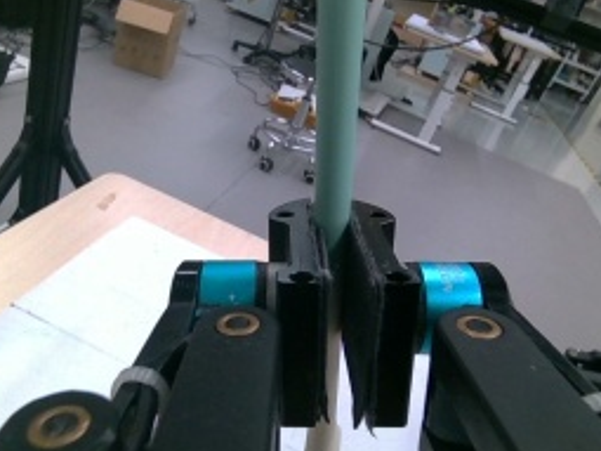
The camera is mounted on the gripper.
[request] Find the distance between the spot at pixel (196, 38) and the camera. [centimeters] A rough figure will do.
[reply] 387 cm or so.
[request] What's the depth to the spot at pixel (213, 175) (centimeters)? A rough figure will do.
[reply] Around 217 cm.
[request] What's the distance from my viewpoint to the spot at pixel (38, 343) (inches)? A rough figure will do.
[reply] The depth is 16 in.
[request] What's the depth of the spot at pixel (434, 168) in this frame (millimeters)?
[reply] That's 3191 mm.
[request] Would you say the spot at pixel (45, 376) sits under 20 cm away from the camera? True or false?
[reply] False.
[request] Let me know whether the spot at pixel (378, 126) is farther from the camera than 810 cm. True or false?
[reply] False.
